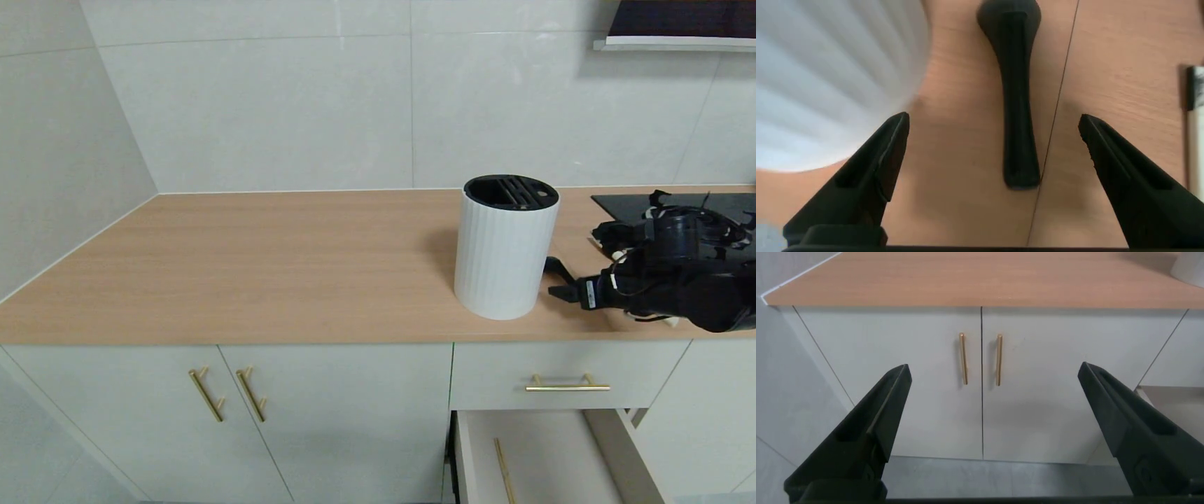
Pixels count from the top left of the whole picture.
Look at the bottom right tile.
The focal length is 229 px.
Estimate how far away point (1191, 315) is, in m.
0.461
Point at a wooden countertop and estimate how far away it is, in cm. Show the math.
Location: (988, 277)
Edge pixels: (793, 280), (1176, 280)
Size in the image = 1176 - 793 = 383 px
Real size ≈ 90.0 cm
Distance = focal length × real size / size in the image = 229 × 90.0 / 383 = 53.8 cm
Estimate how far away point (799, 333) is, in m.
0.537
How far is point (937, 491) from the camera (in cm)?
97.6
